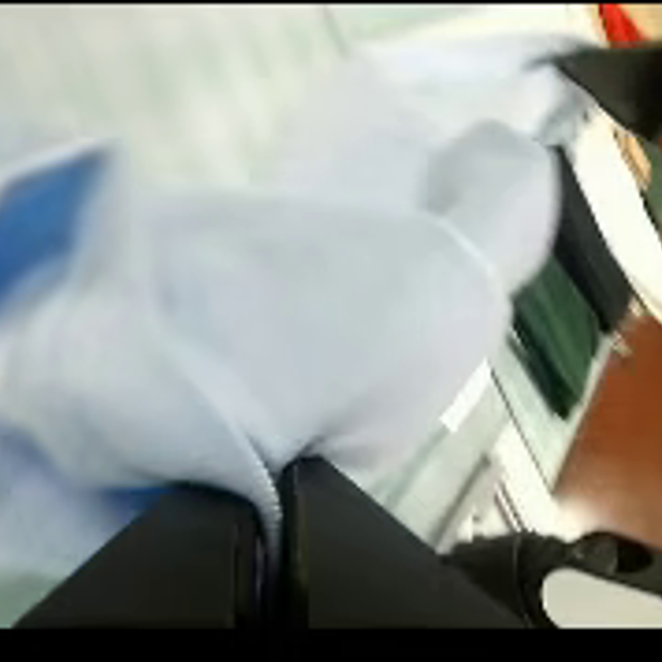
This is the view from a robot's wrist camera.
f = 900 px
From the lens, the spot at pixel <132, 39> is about 67.4 cm away.
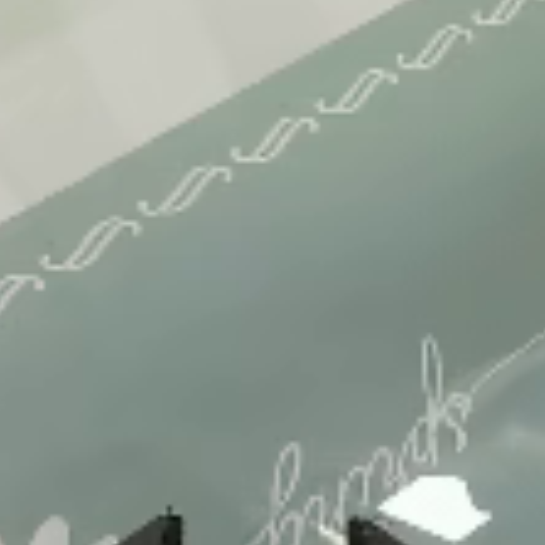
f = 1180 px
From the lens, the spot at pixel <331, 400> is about 39.4 cm away.
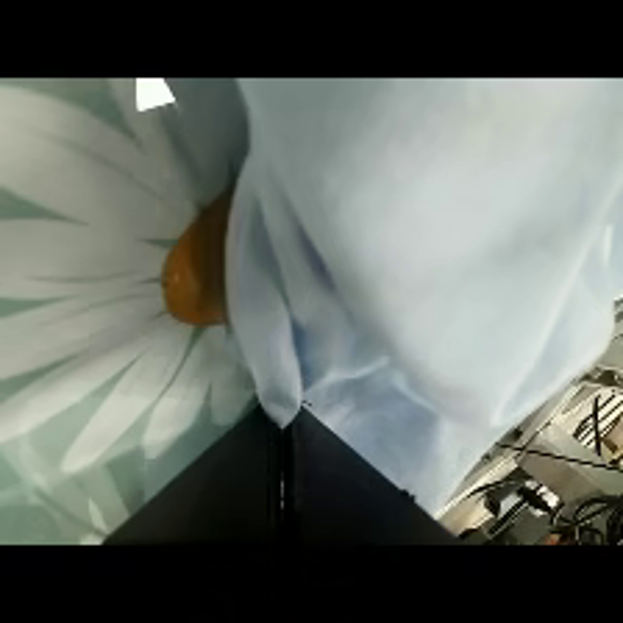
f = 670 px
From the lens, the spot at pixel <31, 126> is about 8.5 cm away.
